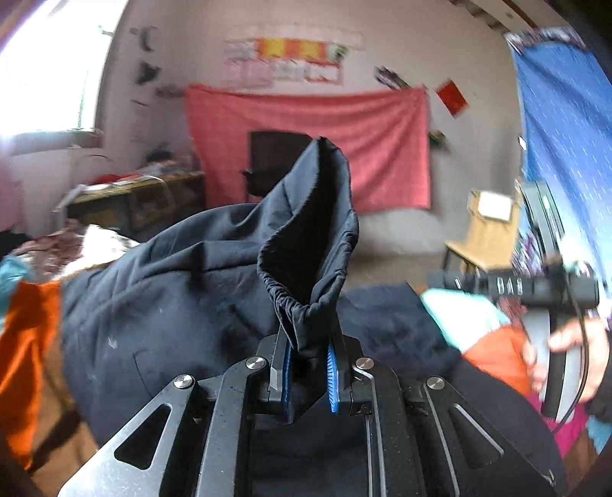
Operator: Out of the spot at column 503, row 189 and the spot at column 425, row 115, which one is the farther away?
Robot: the spot at column 503, row 189
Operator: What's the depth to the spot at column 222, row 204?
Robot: 5.1 ft
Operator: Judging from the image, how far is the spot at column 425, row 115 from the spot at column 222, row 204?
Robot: 6.1 ft
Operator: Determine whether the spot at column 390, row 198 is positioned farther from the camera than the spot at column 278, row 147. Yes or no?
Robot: yes
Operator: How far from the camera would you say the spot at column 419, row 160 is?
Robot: 5.6 ft
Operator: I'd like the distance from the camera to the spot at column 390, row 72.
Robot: 4.6 ft
